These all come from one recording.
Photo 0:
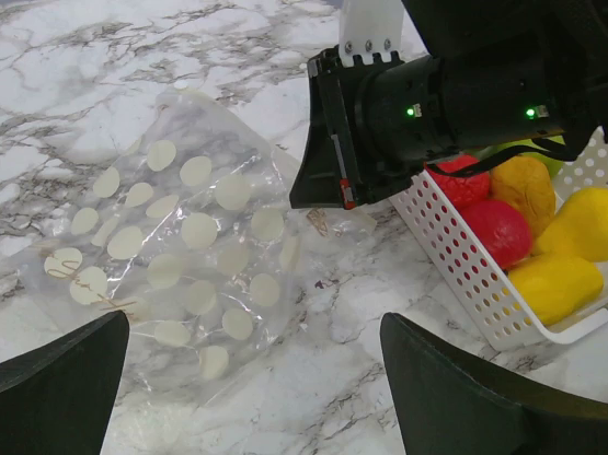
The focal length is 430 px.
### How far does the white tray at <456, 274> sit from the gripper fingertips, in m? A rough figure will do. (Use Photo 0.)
0.32 m

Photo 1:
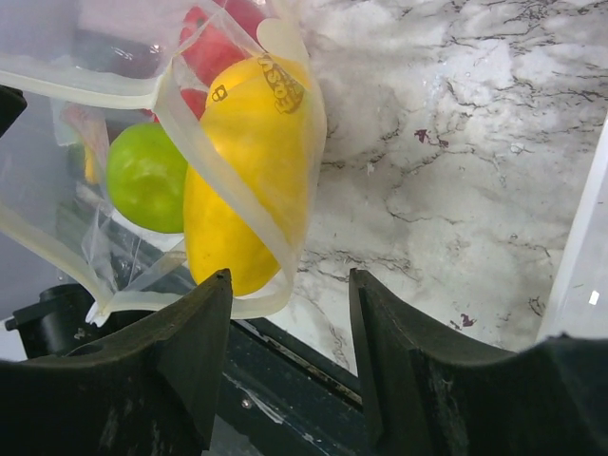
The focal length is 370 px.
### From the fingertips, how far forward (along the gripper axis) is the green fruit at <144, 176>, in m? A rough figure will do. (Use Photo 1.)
0.08 m

